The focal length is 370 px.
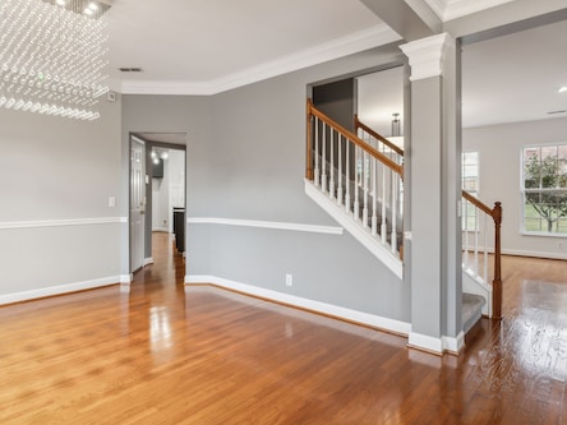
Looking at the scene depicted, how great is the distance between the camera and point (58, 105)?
4231 millimetres

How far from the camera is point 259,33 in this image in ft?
11.2

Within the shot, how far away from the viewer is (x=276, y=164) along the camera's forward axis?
14.0 feet

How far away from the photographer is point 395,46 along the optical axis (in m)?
3.32

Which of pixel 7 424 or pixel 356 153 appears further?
pixel 356 153

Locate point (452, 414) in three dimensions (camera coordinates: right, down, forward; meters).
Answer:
(0.94, 1.13, 2.19)

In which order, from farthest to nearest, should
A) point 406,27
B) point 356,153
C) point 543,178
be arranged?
point 543,178
point 356,153
point 406,27

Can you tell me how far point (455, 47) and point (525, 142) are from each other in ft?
19.5

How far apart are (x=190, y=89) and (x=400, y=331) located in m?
3.82

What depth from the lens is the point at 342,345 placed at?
3110 millimetres

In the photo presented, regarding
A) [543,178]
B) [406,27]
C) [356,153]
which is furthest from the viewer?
[543,178]

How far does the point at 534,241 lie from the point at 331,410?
7372 mm

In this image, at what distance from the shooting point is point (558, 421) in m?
2.16

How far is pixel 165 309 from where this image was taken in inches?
155

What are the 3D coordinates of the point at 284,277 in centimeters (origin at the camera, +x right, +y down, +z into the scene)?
(-1, 73, 423)

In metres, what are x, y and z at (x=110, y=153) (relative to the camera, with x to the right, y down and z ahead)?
(-2.30, -0.78, 4.72)

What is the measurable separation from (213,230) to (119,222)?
129 cm

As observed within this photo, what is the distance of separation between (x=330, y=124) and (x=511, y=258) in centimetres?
588

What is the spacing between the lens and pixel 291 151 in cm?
413

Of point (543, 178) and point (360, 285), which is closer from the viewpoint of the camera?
point (360, 285)

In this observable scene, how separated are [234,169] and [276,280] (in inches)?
59.1

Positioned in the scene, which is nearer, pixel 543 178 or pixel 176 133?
pixel 176 133

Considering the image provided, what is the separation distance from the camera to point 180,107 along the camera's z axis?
16.0 ft
